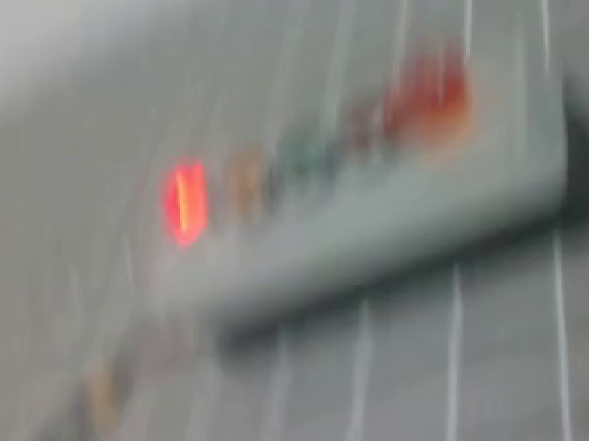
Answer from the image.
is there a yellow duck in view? no, there isn't
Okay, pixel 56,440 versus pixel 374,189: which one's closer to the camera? Pixel 374,189.
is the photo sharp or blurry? it's very blurry.
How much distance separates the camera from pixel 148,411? About 21.5 inches.
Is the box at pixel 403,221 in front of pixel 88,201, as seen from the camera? Yes.
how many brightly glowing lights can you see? just one
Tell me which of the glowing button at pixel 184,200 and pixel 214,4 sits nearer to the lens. The glowing button at pixel 184,200.
